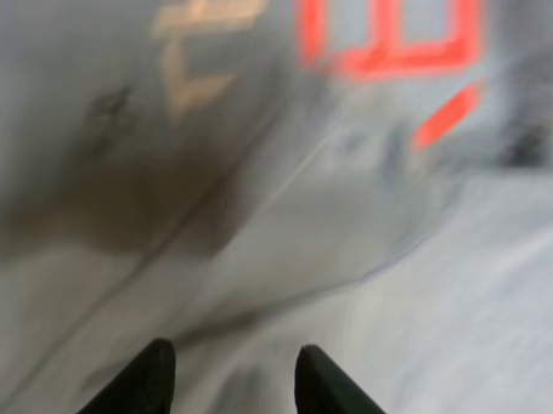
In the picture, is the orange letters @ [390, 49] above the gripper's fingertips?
yes
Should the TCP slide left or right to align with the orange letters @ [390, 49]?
right
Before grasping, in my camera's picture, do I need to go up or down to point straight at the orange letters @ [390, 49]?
up
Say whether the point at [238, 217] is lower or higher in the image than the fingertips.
higher
